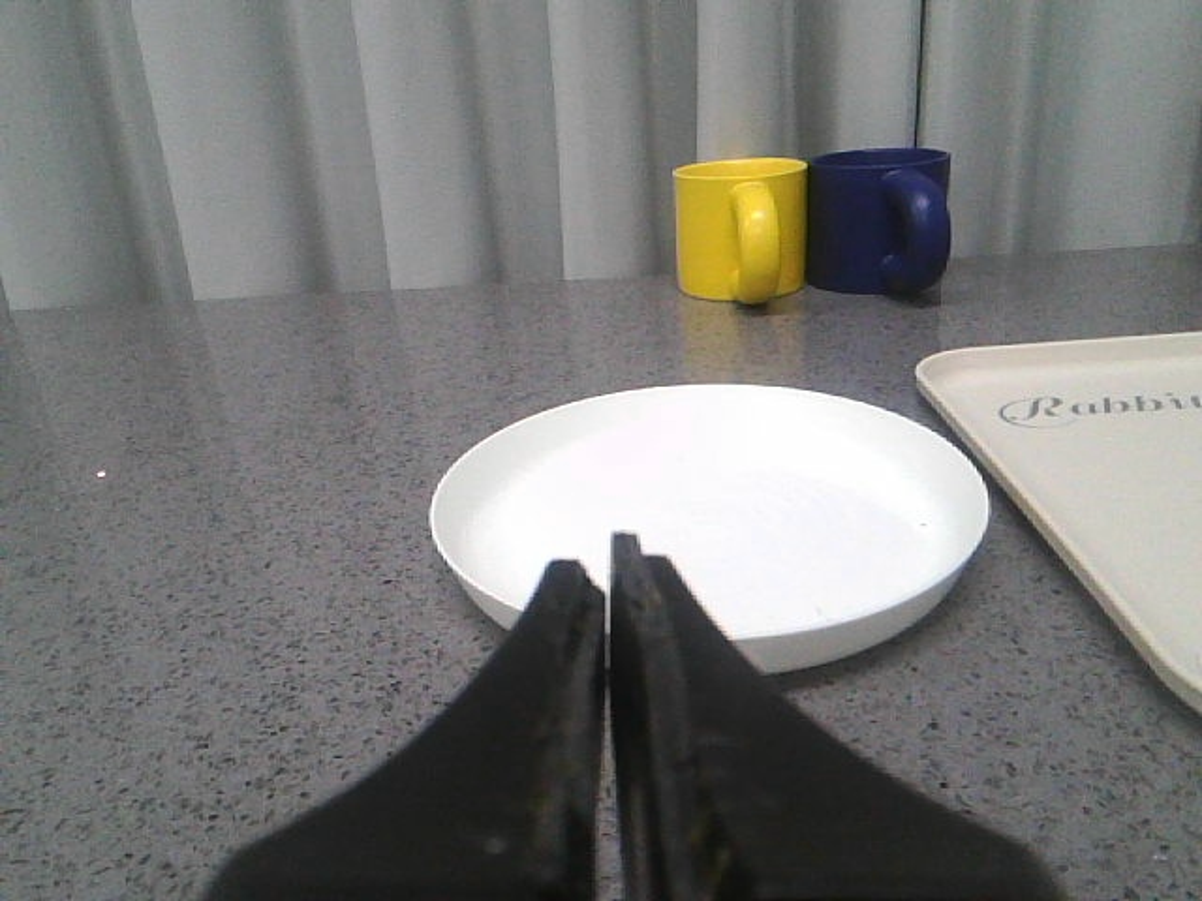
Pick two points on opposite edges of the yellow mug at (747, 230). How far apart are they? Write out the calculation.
Real size ≈ 8.2 cm
Opposite edges: (677, 230), (802, 230)
Size in the image = 802 - 677 = 125 px
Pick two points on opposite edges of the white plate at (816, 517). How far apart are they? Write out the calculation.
Real size ≈ 17.7 cm
Opposite edges: (448, 473), (964, 561)
Size in the image = √((964 - 448)² + (561 - 473)²) = 523 px
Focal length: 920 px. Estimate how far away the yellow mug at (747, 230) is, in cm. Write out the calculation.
Distance from the camera = focal length · real size / size in the image = 920 · 8.2 / 125 = 60.4 cm
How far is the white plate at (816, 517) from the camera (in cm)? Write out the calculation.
Distance from the camera = focal length · real size / size in the image = 920 · 17.7 / 523 = 31.1 cm
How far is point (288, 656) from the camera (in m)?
0.275
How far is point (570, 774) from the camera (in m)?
0.077
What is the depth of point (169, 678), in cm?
26.9
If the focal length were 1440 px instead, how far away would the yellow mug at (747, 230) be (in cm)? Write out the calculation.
Distance from the camera = focal length · real size / size in the image = 1440 · 8.2 / 125 = 94.5 cm
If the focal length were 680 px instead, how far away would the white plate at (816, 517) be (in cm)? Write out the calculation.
Distance from the camera = focal length · real size / size in the image = 680 · 17.7 / 523 = 23.0 cm
